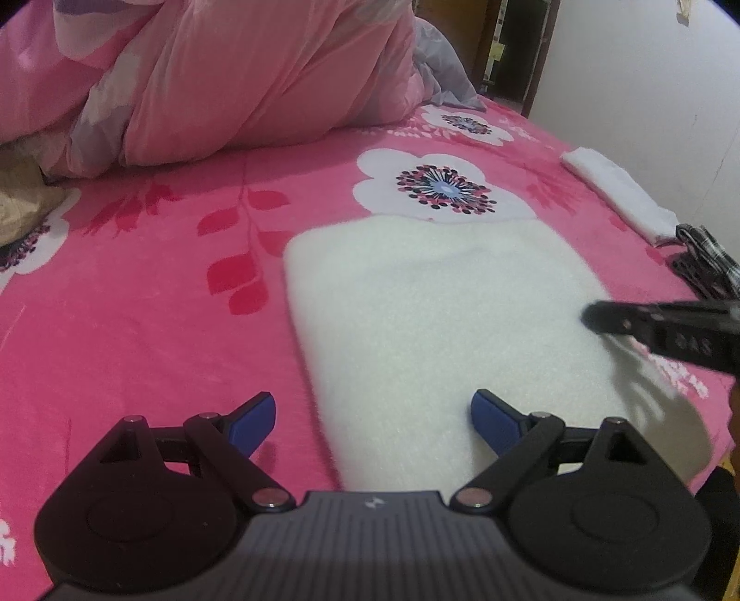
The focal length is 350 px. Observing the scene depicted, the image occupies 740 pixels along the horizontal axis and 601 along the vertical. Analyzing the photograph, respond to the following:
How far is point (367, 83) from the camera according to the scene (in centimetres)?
44.5

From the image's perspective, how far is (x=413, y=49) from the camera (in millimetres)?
477

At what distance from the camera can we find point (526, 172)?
1.752 ft

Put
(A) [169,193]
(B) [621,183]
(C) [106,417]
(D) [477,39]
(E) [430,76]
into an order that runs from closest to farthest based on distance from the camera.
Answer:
(C) [106,417]
(A) [169,193]
(B) [621,183]
(E) [430,76]
(D) [477,39]

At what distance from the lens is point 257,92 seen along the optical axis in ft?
1.101

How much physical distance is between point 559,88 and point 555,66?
144 millimetres

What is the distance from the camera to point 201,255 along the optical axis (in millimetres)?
294

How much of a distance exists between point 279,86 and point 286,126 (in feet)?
0.271

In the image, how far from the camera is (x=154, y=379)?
20.3 centimetres

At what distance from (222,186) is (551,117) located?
6.013ft

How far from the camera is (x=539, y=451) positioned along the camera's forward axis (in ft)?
0.254

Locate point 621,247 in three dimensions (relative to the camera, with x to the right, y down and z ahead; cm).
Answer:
(38.2, -11.1, 42.2)

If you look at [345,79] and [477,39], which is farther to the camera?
[477,39]

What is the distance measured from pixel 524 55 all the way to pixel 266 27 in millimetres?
2580

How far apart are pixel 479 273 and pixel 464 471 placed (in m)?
0.139

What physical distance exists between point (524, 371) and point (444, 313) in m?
0.058

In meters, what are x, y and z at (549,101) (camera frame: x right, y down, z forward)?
(0.974, -1.180, 1.434)

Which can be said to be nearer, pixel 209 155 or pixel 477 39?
pixel 209 155

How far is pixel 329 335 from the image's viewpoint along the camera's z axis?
200 mm

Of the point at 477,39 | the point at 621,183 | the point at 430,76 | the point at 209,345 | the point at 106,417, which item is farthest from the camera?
the point at 477,39

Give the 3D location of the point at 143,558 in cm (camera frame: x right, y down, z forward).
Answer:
(-3.8, 4.0, 3.9)

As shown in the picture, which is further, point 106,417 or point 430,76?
point 430,76

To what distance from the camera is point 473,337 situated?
19.1 centimetres
